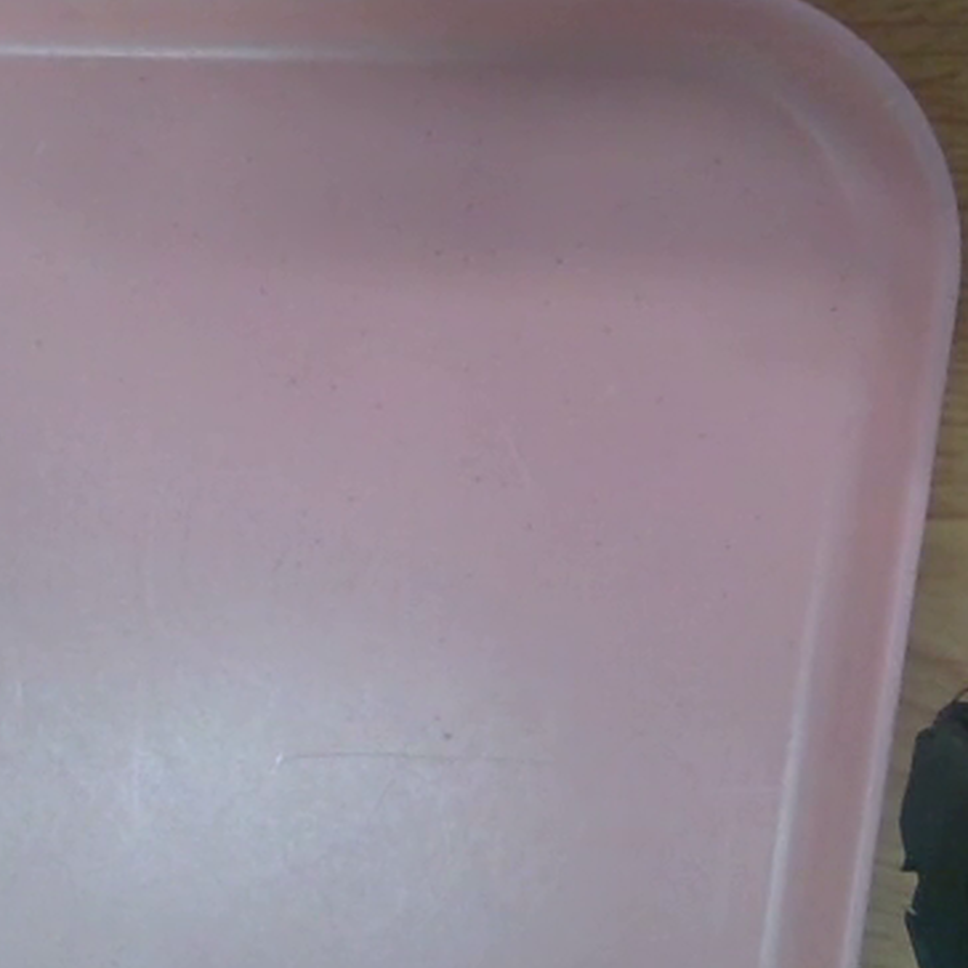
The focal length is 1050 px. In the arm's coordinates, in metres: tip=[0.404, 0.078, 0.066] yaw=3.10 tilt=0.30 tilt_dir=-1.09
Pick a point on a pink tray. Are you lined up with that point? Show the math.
Pink tray: pixel (341, 418)
Going straight down, the gripper lands at: (478, 549)
Gap right in the image ~ -0.019 m
Gap up in the image ~ 0.018 m
Image right, in the arm's axes = (cos(yaw), sin(yaw)) = (cos(3.10), sin(3.10)) = (-0.999, 0.042)
Image up, in the arm's axes = (-sin(yaw), cos(yaw)) = (-0.042, -0.999)
Move = gap right * image right + gap up * image up = -0.019 * (-0.999, 0.042) + 0.018 * (-0.042, -0.999) = (0.018, -0.019) m
Goal = tip + move = (0.404, 0.078) + (0.018, -0.019) = (0.422, 0.059) m
Distance to move = sqrt(0.018**2 + (-0.019)**2) = 0.026 m
Lined up (within 0.02 m)? 0.026 >= 0.02, so no
